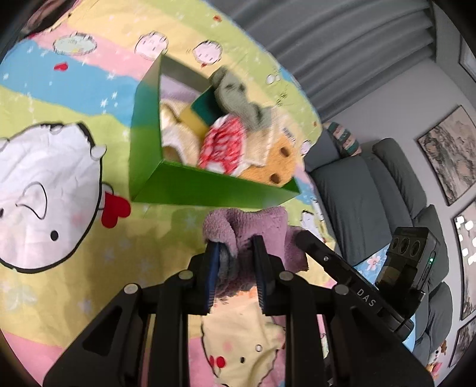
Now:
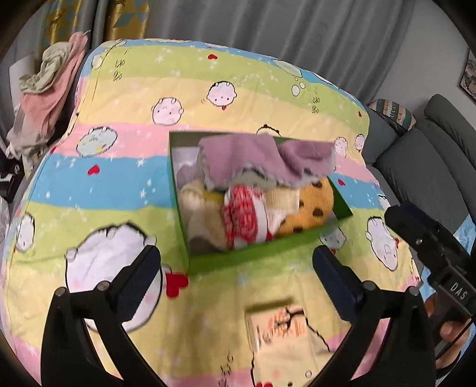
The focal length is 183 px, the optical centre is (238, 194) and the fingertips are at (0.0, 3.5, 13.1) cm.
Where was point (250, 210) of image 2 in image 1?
[241, 142]
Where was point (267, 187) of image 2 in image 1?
[253, 132]
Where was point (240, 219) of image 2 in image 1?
[230, 145]
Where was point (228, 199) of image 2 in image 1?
[220, 123]
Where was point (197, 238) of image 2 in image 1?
[172, 147]
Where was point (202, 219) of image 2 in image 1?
[180, 134]
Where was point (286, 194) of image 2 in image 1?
[260, 148]
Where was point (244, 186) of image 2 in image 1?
[241, 119]
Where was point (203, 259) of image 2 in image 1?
[176, 168]
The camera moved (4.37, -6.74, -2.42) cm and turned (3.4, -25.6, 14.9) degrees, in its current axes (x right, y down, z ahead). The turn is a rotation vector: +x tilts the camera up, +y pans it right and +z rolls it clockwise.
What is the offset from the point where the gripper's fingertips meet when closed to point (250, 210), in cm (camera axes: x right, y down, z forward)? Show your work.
Same point in image 1: (241, 142)
Lens distortion: small
Corrected for the turn = (241, 142) rotated by (-3.4, 25.6, -14.9) degrees = (313, 139)
Shift in y = 139 - 210 = -71 px
Pixels from centre = 139 - 194 = -55 px
Depth = (focal length * move down - pixels from centre * move ahead) / shift = (183 * (-6.74) - (-55) * (-2.42)) / (-71) = (-1233.42 - 133.1) / (-71) = -1366.52 / (-71) = 19.2 cm
Right of the camera = (x - centre x) * depth / focal length = (250 - 238) * 19.2 / 183 = 1.3 cm
Down from the camera = (y - centre y) * depth / focal length = (210 - 194) * 19.2 / 183 = 1.7 cm
Offset = (right, down, depth) - fingertips = (1.3, 1.7, 19.2) - (0.0, 3.5, 13.1) = (1.3, -1.8, 6.1) cm
Between the fingers? no
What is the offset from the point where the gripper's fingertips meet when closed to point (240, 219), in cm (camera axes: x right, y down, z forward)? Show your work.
Same point in image 1: (230, 145)
Lens distortion: small
Corrected for the turn = (230, 145) rotated by (-3.4, 25.6, -14.9) degrees = (302, 146)
Shift in y = 146 - 219 = -73 px
Pixels from centre = 146 - 194 = -48 px
Depth = (focal length * move down - pixels from centre * move ahead) / shift = (183 * (-6.74) - (-48) * (-2.42)) / (-73) = (-1233.42 - 116.16) / (-73) = -1349.58 / (-73) = 18.5 cm
Right of the camera = (x - centre x) * depth / focal length = (240 - 238) * 18.5 / 183 = 0.2 cm
Down from the camera = (y - centre y) * depth / focal length = (219 - 194) * 18.5 / 183 = 2.5 cm
Offset = (right, down, depth) - fingertips = (0.2, 2.5, 18.5) - (0.0, 3.5, 13.1) = (0.2, -1.0, 5.4) cm
Between the fingers? no
